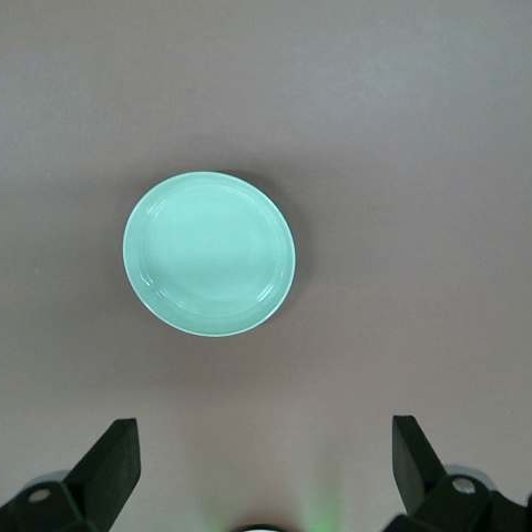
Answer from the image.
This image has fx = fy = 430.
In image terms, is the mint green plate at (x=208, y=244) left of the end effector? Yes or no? yes
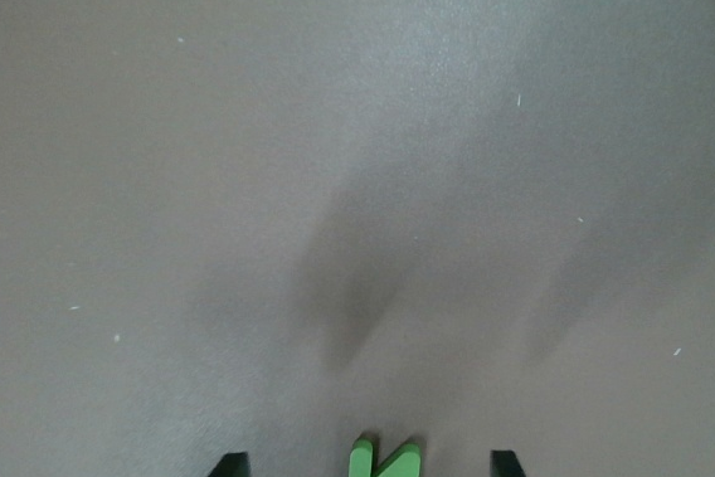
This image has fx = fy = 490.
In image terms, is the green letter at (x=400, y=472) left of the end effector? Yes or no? no
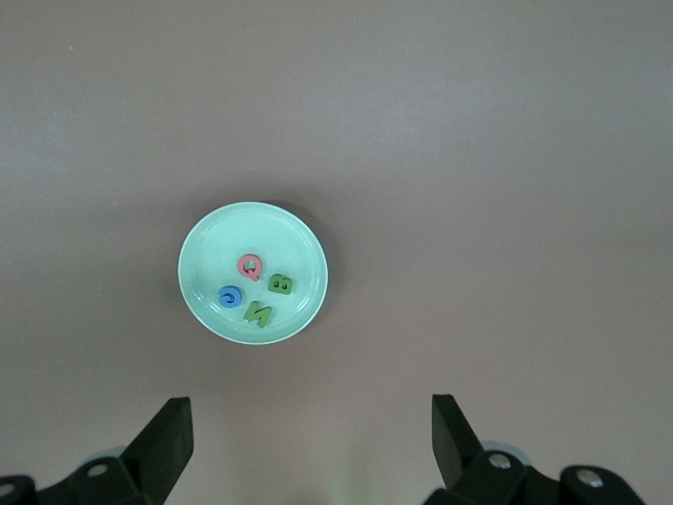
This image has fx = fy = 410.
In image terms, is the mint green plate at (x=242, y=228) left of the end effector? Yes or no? yes
